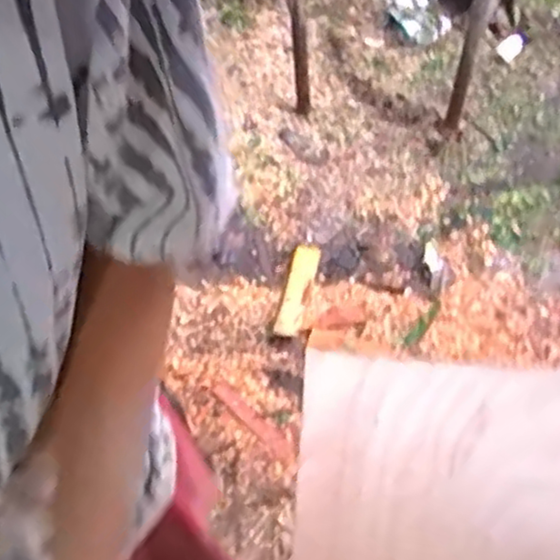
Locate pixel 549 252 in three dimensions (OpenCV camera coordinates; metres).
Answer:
(0.744, -0.076, 1.939)

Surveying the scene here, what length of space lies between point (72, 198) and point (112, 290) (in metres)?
0.071

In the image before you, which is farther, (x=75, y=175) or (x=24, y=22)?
(x=75, y=175)

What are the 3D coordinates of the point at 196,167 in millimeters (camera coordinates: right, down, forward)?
(-36, -49, 313)

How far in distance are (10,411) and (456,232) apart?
5.785 ft

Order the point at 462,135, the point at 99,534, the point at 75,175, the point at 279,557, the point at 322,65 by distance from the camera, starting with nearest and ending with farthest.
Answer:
the point at 75,175
the point at 99,534
the point at 279,557
the point at 462,135
the point at 322,65

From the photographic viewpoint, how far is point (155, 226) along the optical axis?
0.357 metres

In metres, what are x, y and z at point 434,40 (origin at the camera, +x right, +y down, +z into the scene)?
(0.523, -0.811, 2.404)

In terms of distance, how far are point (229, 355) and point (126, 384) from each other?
57.50 inches

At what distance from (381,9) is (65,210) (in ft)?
8.158

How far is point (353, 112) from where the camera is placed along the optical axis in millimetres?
2309

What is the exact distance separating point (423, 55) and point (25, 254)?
2.323m

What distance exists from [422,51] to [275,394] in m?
1.343

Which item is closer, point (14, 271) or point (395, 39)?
point (14, 271)

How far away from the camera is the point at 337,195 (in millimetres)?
2088

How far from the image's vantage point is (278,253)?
6.610ft

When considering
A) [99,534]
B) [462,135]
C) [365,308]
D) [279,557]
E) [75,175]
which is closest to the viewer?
[75,175]

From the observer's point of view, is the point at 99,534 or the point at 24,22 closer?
the point at 24,22

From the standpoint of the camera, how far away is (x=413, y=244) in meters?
2.012

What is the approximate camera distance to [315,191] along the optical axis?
6.821 feet

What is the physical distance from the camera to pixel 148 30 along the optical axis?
278 mm

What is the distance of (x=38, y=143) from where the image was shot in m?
0.272

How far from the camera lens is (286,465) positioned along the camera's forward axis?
1661 mm
